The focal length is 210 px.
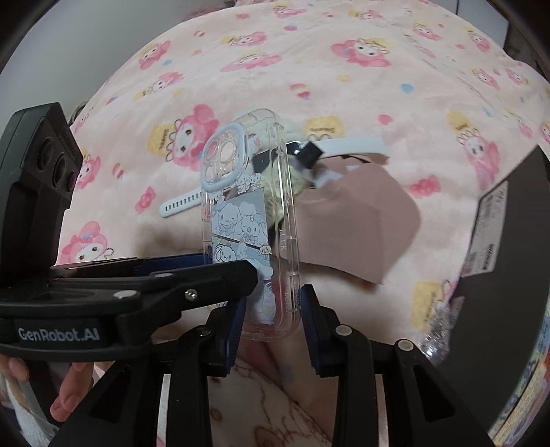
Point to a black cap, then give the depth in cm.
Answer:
[309,155], 13.2 cm

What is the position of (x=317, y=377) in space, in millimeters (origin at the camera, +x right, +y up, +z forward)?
(33, -104, 127)

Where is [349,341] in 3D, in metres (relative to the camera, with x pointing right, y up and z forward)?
(0.029, -0.040, 0.068)

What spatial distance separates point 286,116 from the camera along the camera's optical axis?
204mm

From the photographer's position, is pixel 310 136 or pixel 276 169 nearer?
pixel 276 169

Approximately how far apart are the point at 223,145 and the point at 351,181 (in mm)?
91

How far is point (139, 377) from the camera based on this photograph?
0.156 ft

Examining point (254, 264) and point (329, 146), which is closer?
point (254, 264)

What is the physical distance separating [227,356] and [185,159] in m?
0.211

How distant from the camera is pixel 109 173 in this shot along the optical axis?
9.01 inches

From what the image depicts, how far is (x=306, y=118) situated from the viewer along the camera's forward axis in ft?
0.657

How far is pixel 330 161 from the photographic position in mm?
148

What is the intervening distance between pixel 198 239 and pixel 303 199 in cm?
10.9

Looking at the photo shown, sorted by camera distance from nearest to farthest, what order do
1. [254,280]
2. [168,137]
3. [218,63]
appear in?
[254,280]
[168,137]
[218,63]

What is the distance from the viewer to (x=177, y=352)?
61 millimetres

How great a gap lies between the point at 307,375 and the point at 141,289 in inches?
5.11

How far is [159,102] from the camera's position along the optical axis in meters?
0.222

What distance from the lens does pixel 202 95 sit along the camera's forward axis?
0.696ft

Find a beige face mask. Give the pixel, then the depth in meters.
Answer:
(358, 220), 0.114 meters
